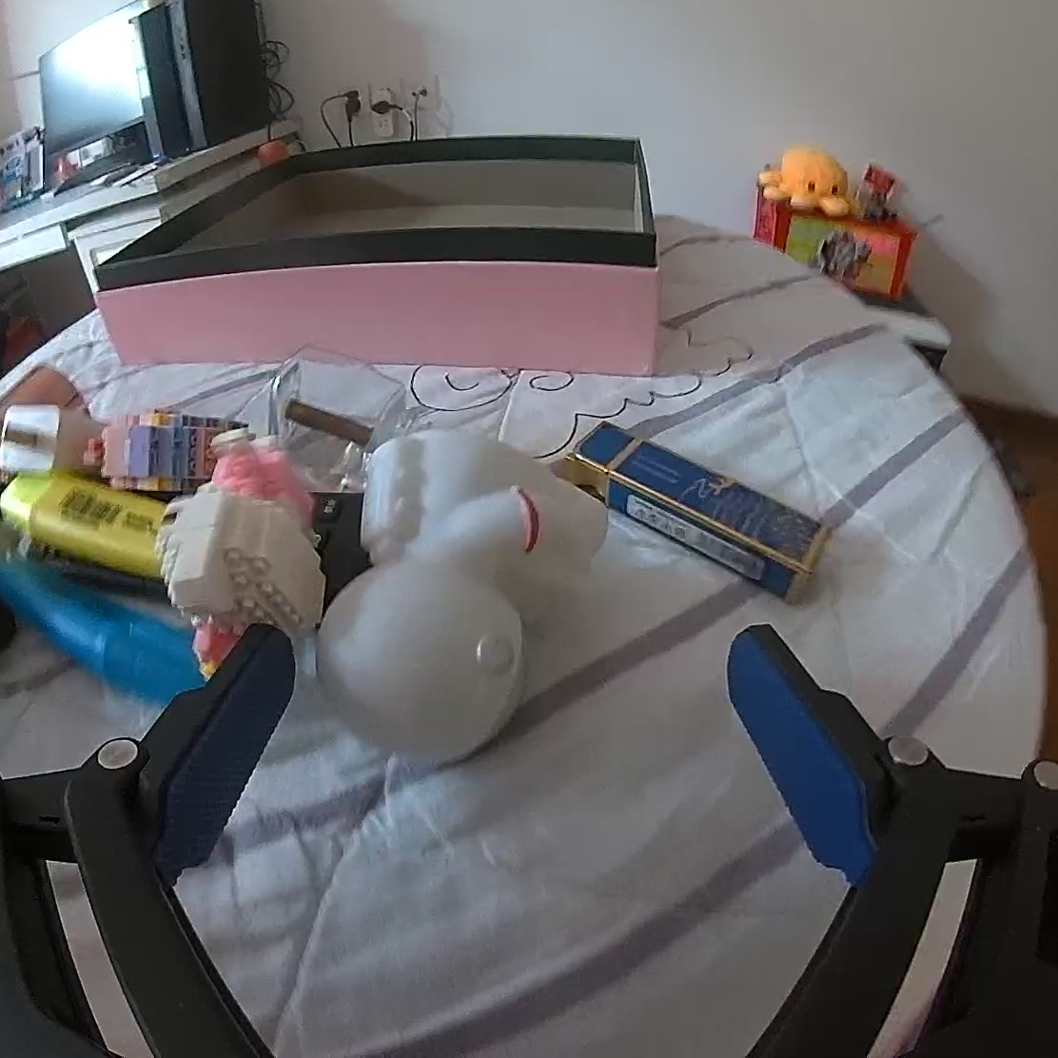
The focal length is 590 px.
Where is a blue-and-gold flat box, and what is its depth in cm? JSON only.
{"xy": [700, 512], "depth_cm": 15.1}
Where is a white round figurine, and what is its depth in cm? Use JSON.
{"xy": [453, 612], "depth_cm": 10.4}
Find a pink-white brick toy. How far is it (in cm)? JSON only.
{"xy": [244, 545], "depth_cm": 10.6}
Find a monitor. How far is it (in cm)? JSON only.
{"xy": [91, 88], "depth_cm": 101.2}
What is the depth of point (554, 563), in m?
0.120
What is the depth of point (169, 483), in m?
0.157
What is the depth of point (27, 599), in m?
0.125
